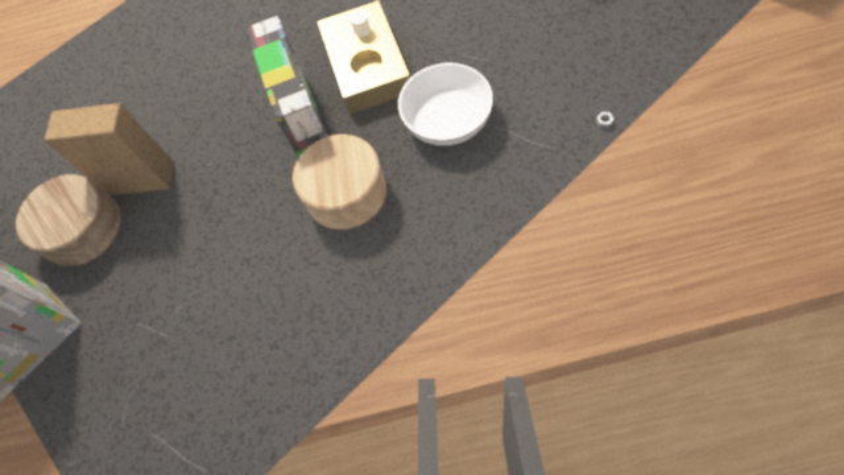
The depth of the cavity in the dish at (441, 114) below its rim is 17 millimetres.
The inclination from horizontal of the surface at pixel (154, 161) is 90°.
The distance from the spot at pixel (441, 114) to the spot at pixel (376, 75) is 56 millimetres.
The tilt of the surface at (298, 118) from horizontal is 89°.
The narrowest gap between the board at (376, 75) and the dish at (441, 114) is 4 millimetres.
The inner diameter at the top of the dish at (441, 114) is 64 millimetres.
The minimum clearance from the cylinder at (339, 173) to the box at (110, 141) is 106 millimetres.
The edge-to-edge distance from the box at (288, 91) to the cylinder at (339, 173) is 4 millimetres.
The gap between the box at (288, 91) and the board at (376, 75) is 22 millimetres.
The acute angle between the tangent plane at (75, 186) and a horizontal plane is 0°.
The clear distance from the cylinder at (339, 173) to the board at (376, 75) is 39 millimetres.
